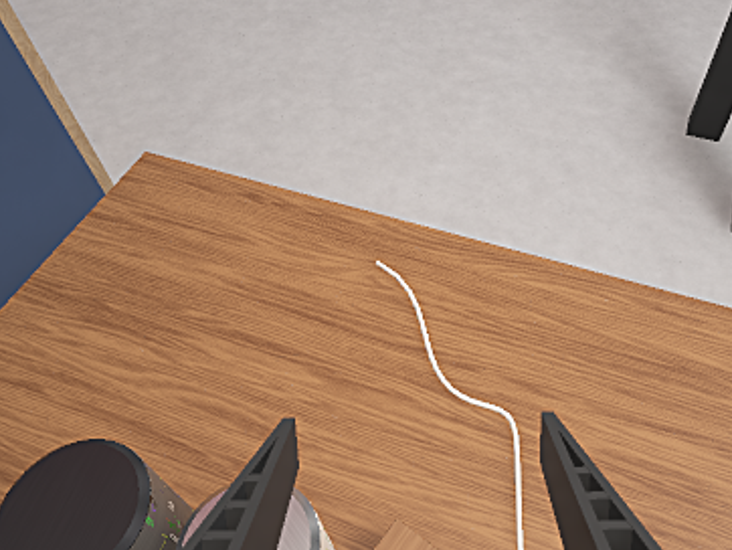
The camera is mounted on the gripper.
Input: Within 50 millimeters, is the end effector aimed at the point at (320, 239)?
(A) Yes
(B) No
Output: B
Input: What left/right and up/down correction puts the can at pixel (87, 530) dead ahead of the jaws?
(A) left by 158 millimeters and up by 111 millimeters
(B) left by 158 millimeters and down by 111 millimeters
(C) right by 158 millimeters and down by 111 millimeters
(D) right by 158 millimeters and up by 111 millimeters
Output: B
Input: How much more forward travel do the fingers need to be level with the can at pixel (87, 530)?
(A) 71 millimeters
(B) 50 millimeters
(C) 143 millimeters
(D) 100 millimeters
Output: D
